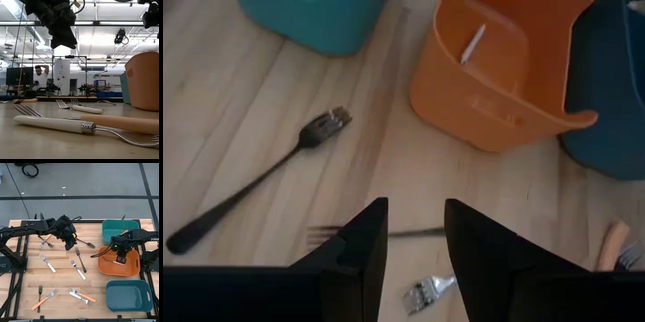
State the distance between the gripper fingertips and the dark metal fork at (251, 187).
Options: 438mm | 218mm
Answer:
218mm
